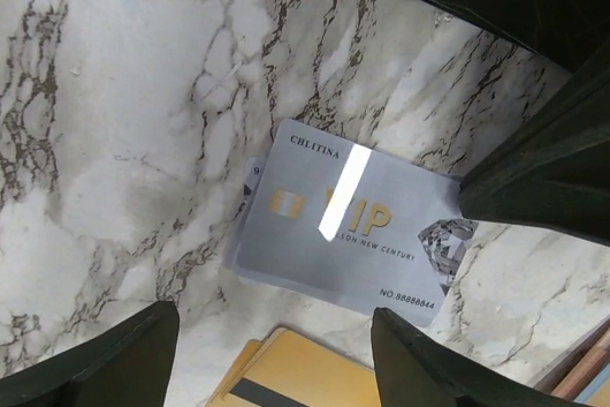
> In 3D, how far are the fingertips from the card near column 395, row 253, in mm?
My estimate: 62 mm.
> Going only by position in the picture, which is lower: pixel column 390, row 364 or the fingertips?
Pixel column 390, row 364 is lower in the picture.
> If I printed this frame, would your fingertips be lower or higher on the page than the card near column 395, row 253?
In the frame, the fingertips appear lower than the card near column 395, row 253.
